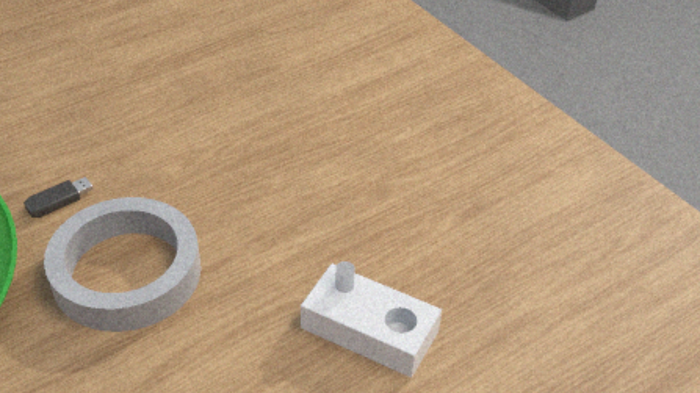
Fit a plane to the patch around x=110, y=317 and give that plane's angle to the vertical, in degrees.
1°
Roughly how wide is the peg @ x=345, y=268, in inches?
0.5 inches
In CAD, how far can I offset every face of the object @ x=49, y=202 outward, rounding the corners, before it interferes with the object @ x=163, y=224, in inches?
1.3 inches
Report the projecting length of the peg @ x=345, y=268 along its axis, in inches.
0.7 inches
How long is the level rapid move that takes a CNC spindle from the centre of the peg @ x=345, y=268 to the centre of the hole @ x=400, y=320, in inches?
1.8 inches
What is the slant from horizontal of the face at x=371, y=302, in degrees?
0°
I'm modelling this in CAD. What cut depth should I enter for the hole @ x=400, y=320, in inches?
0.6 inches
